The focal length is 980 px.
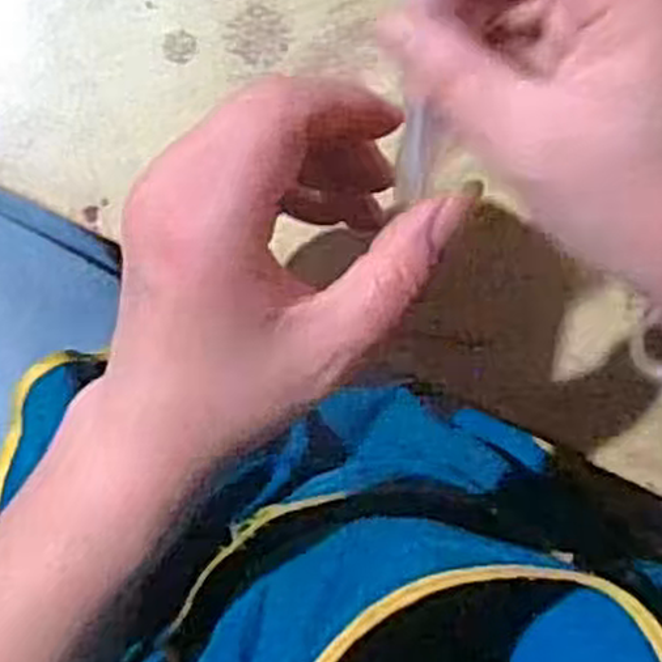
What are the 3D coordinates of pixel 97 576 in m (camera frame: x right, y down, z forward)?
(-0.076, 0.076, 0.327)

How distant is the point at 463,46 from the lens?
26.4 cm

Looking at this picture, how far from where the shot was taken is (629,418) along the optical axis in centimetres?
40.1

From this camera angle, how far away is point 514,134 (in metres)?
0.259

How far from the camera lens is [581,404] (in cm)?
40.2

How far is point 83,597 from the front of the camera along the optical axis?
1.087ft

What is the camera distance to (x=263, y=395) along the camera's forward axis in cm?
29.3

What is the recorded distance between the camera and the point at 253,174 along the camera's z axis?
26.9 centimetres

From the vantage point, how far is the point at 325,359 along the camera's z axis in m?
0.287

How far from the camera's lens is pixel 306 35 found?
0.393 metres
